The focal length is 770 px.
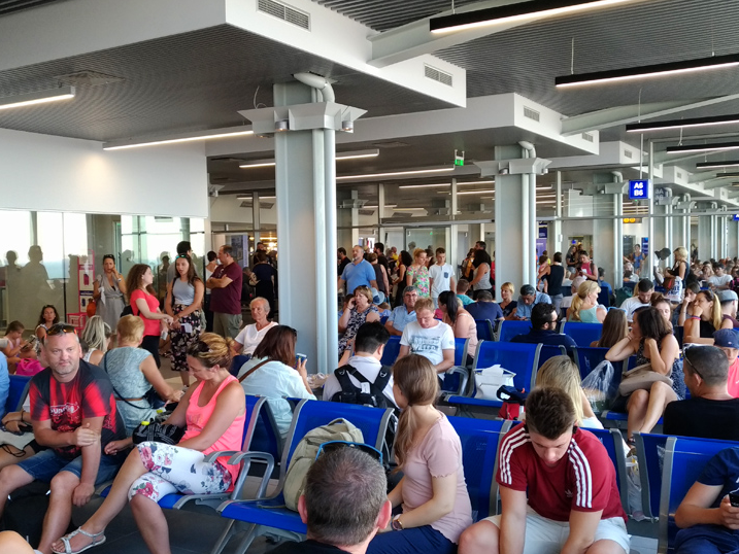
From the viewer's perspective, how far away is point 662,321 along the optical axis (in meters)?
5.07

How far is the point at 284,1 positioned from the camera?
656cm

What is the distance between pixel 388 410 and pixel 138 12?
418cm

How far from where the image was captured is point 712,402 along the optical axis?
3.68m

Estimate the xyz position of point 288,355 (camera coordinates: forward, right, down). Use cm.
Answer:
(483, -51, 50)

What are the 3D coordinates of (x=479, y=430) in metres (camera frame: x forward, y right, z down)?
(3.59, 0.52, 0.72)

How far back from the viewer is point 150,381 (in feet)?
16.0

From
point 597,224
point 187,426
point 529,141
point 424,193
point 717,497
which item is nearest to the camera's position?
point 717,497

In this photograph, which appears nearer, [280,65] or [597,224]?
[280,65]

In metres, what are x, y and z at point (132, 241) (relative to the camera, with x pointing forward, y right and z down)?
(12.98, -4.03, -0.60)

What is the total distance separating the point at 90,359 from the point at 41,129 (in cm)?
720

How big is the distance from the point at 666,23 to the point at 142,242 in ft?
29.1

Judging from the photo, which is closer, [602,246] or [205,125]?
[205,125]

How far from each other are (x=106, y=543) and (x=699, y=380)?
3.29 m

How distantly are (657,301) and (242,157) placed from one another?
1003 centimetres

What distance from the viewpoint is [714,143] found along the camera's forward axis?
48.3ft

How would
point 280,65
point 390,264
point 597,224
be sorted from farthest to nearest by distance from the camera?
1. point 597,224
2. point 390,264
3. point 280,65

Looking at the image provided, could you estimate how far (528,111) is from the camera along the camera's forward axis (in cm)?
1173

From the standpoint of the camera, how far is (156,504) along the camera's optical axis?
3.68 m

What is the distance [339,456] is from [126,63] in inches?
238

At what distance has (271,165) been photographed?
15821 millimetres

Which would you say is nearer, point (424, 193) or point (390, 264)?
point (390, 264)

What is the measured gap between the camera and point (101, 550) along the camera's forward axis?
418cm
